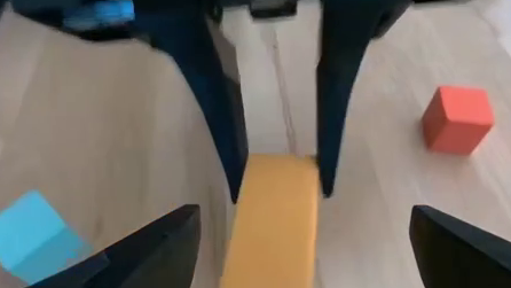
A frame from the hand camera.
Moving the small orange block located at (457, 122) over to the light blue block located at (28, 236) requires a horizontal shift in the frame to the left.
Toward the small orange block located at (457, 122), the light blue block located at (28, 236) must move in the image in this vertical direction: up.
